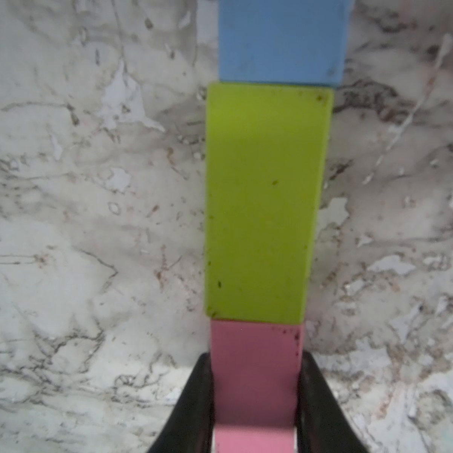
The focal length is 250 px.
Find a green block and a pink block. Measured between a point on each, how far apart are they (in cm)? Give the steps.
Green block: pixel (268, 123), depth: about 6.0 cm
Pink block: pixel (256, 354), depth: about 7.8 cm
Difference in the image plane: about 6.0 cm
Depth difference = 7.8 - 6.0 = 1.8 cm
Distance = sqrt(difference in the image plane^2 + depth difference^2) = sqrt(6.0^2 + 1.8^2) = 6.3 cm
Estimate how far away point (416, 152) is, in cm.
7.4
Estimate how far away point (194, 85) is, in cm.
7.3
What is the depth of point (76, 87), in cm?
7.6
